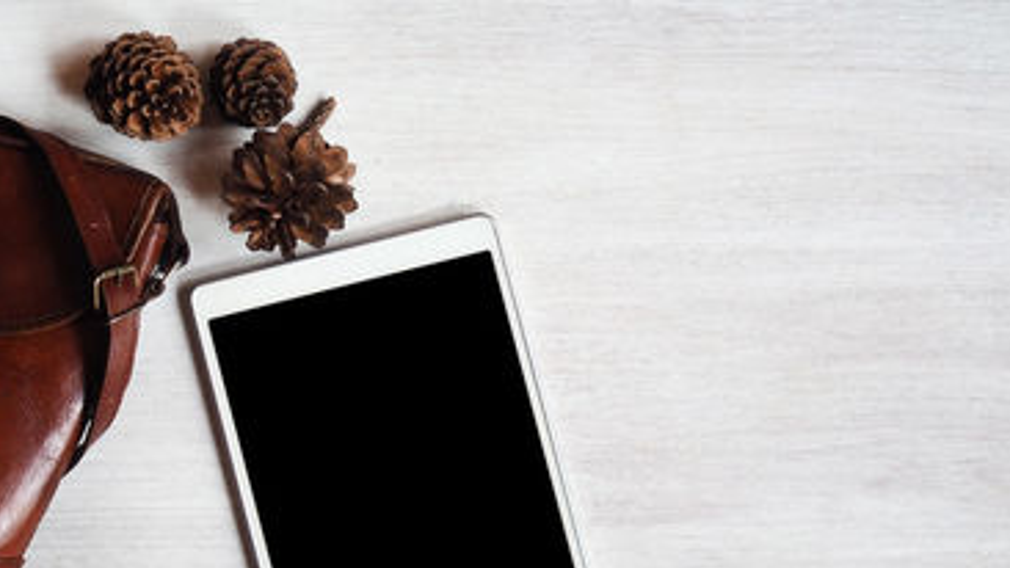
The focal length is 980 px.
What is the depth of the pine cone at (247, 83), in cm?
58.0
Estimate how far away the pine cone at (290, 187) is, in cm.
57.6
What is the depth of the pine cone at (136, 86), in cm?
57.1
